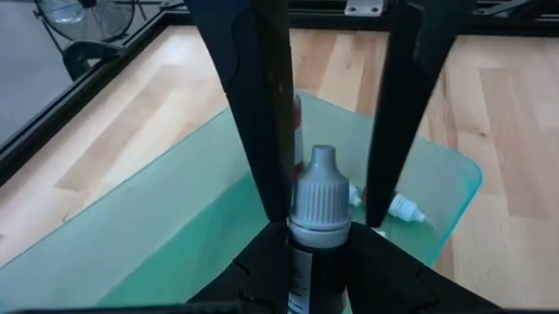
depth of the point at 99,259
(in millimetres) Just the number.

270

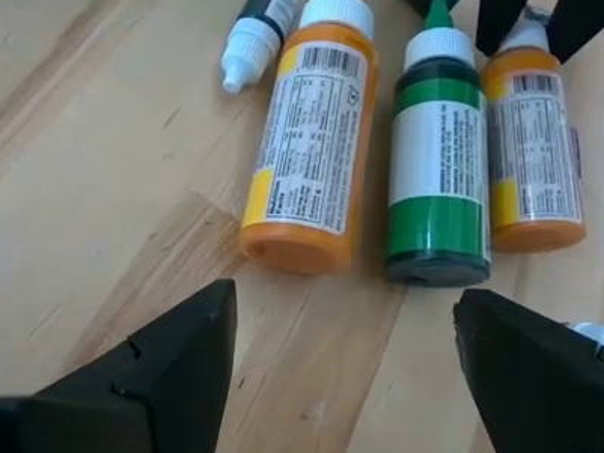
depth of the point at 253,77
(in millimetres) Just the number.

170

